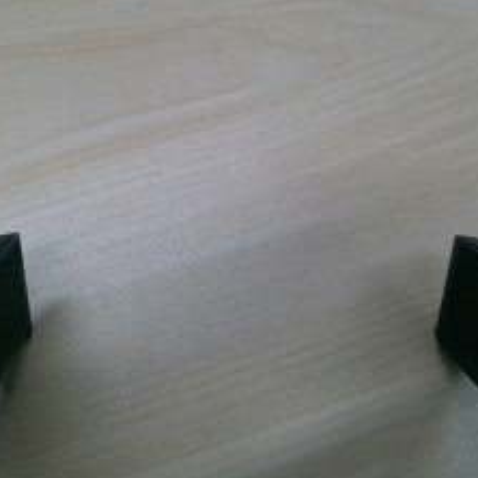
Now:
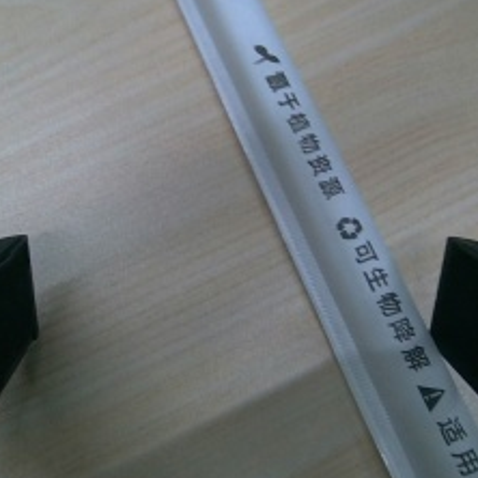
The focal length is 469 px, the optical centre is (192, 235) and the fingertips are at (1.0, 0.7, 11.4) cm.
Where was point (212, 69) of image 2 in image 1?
out of view
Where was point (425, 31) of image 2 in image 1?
out of view
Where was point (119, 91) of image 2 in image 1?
out of view
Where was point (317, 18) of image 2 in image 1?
out of view
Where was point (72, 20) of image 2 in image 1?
[428, 39]
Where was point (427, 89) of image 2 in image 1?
out of view
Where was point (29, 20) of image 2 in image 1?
[389, 36]
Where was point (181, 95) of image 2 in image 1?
out of view
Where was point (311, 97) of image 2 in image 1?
out of view
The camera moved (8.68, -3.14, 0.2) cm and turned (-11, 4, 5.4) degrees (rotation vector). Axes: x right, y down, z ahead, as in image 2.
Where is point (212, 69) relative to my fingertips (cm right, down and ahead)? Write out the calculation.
Match in image 1: out of view, so can't triangulate
Depth ≈ 12.2 cm
Right of the camera = (x − centre x) × depth ÷ focal length = (212 − 192) × 12.2 ÷ 469 = 0.5 cm
Down from the camera = (y − centre y) × depth ÷ focal length = (69 − 235) × 12.2 ÷ 469 = -4.3 cm
From the fingertips = (right, down, depth) − fingertips = (0.5, -4.3, 12.2) − (1.0, 0.7, 11.4) = (-0.5, -5.0, 0.8) cm
Between the fingers? no
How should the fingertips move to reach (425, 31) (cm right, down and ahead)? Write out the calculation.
Match in image 1: out of view, so can't triangulate
Depth ≈ 12.9 cm
Right of the camera = (x − centre x) × depth ÷ focal length = (425 − 192) × 12.9 ÷ 469 = 6.4 cm
Down from the camera = (y − centre y) × depth ÷ focal length = (31 − 235) × 12.9 ÷ 469 = -5.6 cm
From the fingertips = (right, down, depth) − fingertips = (6.4, -5.6, 12.9) − (1.0, 0.7, 11.4) = (5.4, -6.3, 1.5) cm
Between the fingers? no
